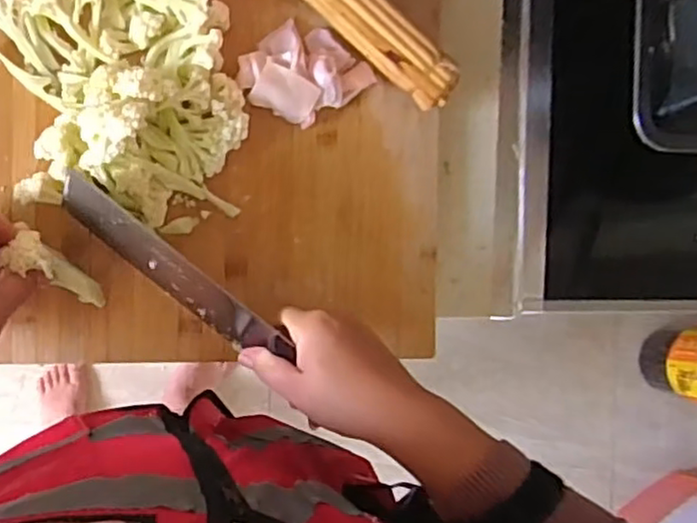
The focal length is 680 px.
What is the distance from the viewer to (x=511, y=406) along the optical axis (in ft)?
4.909

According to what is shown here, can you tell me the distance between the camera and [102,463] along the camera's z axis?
0.388m

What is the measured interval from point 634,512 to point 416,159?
1228 mm

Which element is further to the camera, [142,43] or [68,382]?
[68,382]

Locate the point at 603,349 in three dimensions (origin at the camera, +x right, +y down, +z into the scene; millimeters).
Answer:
(535, 200, 1625)

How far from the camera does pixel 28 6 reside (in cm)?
47.6

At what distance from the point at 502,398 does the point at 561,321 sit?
235 millimetres

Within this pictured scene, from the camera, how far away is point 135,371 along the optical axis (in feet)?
4.029

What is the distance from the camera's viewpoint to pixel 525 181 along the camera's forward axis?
65.7 cm

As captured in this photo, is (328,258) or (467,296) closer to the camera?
(328,258)

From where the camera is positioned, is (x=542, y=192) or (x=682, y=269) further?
(x=682, y=269)

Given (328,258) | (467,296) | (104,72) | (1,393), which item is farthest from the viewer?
(1,393)

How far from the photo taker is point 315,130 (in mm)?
571

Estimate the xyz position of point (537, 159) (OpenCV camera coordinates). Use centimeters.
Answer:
(15.7, -8.7, 65.9)

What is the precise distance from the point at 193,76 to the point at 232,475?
297 millimetres

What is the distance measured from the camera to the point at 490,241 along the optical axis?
645 millimetres

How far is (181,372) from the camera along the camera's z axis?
124.1cm

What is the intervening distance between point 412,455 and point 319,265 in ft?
0.647

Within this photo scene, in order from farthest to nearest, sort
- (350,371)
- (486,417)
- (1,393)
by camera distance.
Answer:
(486,417), (1,393), (350,371)

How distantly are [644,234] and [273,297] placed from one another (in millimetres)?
506

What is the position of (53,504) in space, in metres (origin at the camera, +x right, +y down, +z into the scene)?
(-0.152, 0.126, 0.318)

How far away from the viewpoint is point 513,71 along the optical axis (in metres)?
0.656

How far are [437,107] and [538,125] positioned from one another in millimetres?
104
